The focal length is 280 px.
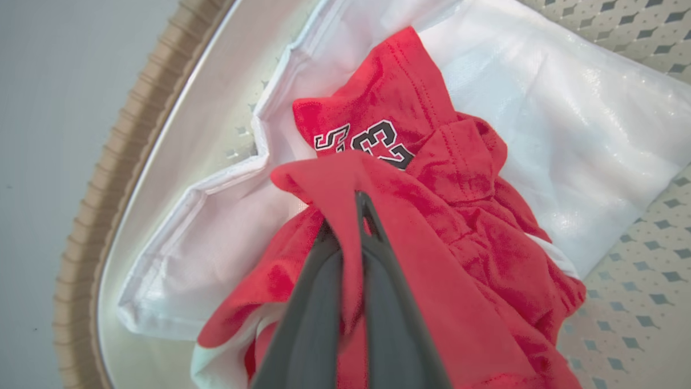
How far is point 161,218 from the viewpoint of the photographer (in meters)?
0.130

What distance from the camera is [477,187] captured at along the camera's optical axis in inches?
5.94

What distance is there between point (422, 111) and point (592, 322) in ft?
0.465

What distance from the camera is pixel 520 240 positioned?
0.136m

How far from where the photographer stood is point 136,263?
0.122m

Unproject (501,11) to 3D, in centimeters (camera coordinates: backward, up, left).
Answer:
(-18.0, 12.1, -10.3)

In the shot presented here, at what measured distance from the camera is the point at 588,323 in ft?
0.430

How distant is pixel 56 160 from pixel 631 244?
46.1 cm

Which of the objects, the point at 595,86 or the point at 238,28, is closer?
the point at 238,28

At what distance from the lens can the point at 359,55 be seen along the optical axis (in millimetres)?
191

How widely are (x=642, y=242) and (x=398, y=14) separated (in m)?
0.194

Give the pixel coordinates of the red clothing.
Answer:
[400, 160]

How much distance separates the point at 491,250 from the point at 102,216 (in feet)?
0.579

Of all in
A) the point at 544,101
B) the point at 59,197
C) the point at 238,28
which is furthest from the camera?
the point at 59,197

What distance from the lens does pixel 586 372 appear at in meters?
0.118

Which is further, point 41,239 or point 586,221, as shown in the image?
point 41,239

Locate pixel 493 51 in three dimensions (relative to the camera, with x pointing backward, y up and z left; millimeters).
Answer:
(-184, 96, -100)

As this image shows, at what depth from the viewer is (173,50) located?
0.109 meters
